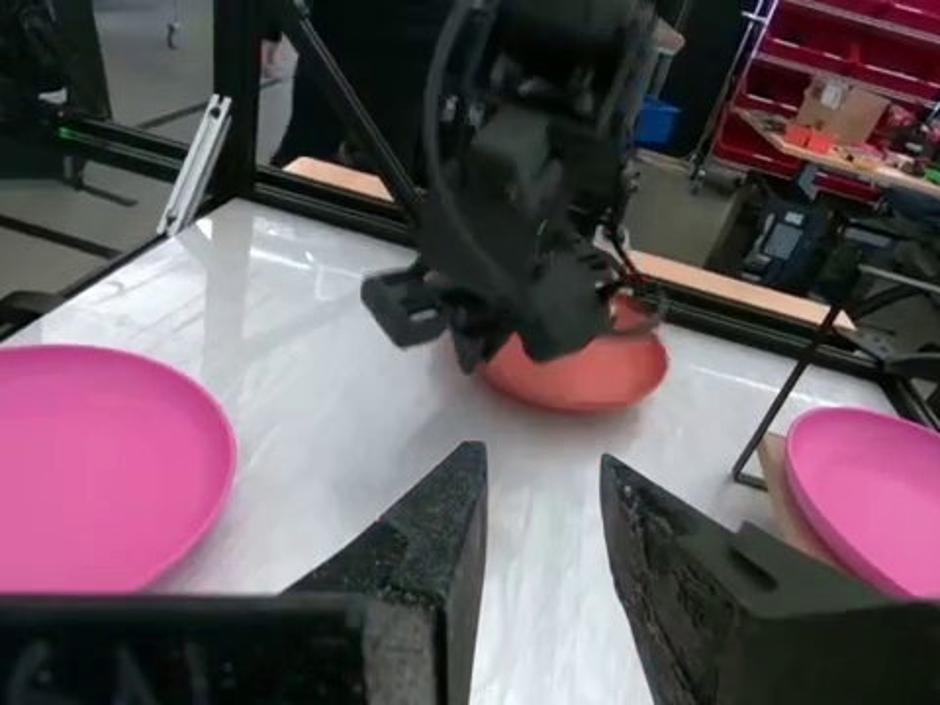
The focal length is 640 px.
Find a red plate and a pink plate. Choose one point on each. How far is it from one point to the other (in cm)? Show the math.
Red plate: pixel (602, 378), depth ≈ 51.2 cm
Pink plate: pixel (42, 457), depth ≈ 34.1 cm
Difference in the image plane ≈ 34.1 cm
Depth difference = 51.2 − 34.1 = 17.1 cm
Total distance = √(difference in the image plane² + depth difference²) = √(34.1² + 17.1²) = 38.1 cm
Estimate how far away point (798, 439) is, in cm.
42.1
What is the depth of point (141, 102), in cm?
295.2
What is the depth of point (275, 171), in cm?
70.4
